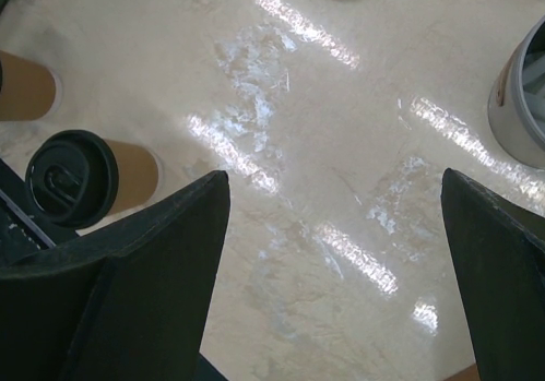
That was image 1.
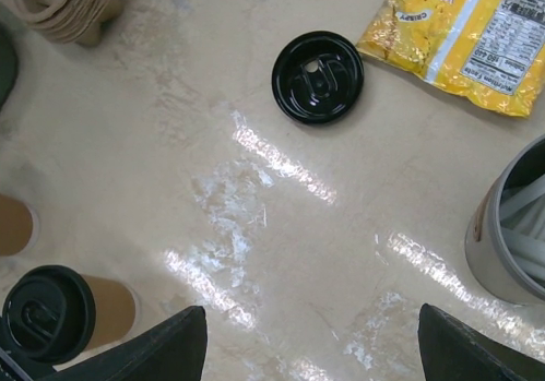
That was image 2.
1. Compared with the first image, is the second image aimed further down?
no
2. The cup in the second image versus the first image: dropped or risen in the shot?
dropped
